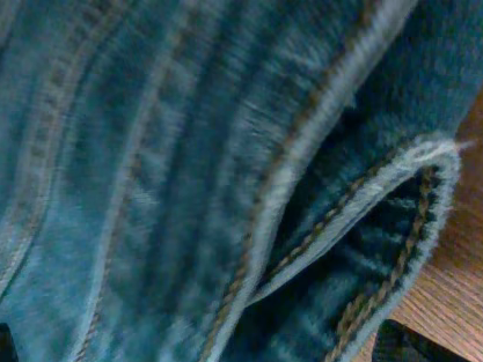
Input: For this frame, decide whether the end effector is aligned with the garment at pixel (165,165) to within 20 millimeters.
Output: nope
